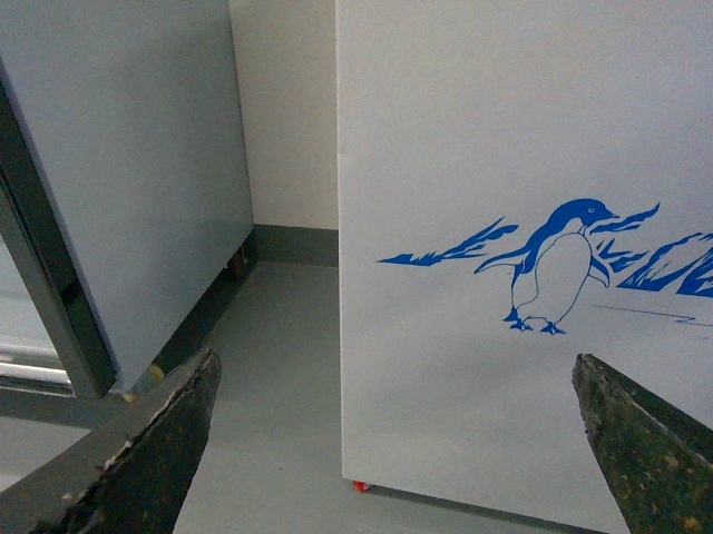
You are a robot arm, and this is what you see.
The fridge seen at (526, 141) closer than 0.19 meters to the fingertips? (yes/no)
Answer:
no
